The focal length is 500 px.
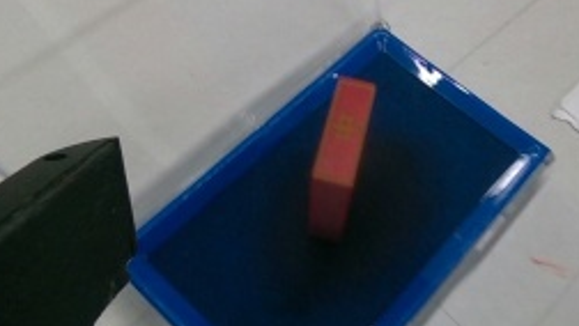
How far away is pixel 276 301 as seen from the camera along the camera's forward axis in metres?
0.151

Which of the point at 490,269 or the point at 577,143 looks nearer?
the point at 490,269

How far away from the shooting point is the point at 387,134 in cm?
17.9

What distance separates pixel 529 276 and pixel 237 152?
0.111m

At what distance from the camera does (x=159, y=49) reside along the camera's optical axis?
0.710 feet

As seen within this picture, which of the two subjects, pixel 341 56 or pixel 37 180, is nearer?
pixel 37 180

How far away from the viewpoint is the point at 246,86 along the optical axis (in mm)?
207

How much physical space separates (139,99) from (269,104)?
51mm

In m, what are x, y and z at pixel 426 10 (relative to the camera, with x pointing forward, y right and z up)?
(0.226, 0.062, 0.069)

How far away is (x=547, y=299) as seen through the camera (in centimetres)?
16.2

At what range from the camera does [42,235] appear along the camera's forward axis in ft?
0.227

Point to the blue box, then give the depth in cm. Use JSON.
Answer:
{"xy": [237, 306], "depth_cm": 15.1}

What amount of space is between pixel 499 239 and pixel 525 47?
0.309ft

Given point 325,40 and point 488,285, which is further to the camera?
point 325,40

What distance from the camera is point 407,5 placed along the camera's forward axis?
22.7cm

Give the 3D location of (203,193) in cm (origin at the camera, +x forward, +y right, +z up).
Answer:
(16.8, -2.8, -1.0)

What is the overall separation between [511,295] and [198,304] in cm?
10.5

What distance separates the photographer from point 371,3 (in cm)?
22.8
